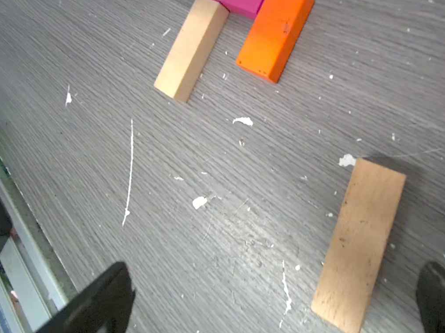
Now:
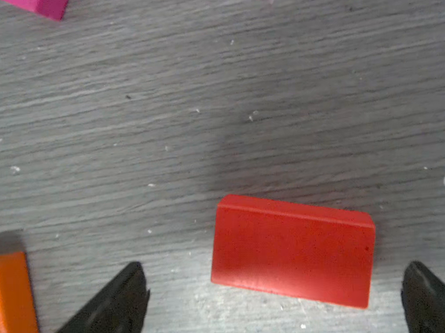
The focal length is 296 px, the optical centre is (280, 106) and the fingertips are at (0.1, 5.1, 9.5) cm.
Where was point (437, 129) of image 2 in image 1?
out of view
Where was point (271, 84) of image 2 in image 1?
out of view
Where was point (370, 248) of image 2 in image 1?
out of view
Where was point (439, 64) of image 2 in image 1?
out of view
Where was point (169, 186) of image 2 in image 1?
[444, 8]
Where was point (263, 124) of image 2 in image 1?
out of view
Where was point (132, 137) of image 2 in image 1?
out of view
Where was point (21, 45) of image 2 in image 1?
out of view
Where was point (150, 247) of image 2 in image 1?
[402, 40]
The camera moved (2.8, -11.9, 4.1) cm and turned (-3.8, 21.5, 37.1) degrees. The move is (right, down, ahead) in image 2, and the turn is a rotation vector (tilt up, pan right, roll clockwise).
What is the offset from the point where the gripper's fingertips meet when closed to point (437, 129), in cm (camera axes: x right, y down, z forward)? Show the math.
Match in image 1: out of view, so can't triangulate
Estimated depth ≈ 11.8 cm
Right of the camera = (x − centre x) × depth ÷ focal length = (437 − 280) × 11.8 ÷ 296 = 6.3 cm
Down from the camera = (y − centre y) × depth ÷ focal length = (129 − 106) × 11.8 ÷ 296 = 0.9 cm
Offset = (right, down, depth) − fingertips = (6.3, 0.9, 11.8) − (0.1, 5.1, 9.5) = (6.2, -4.2, 2.3) cm
Between the fingers? no
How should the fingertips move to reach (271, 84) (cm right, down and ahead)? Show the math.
Match in image 1: out of view, so can't triangulate
Estimated depth ≈ 12.6 cm
Right of the camera = (x − centre x) × depth ÷ focal length = (271 − 280) × 12.6 ÷ 296 = -0.4 cm
Down from the camera = (y − centre y) × depth ÷ focal length = (84 − 106) × 12.6 ÷ 296 = -0.9 cm
Offset = (right, down, depth) − fingertips = (-0.4, -0.9, 12.6) − (0.1, 5.1, 9.5) = (-0.5, -6.0, 3.1) cm
Between the fingers? no
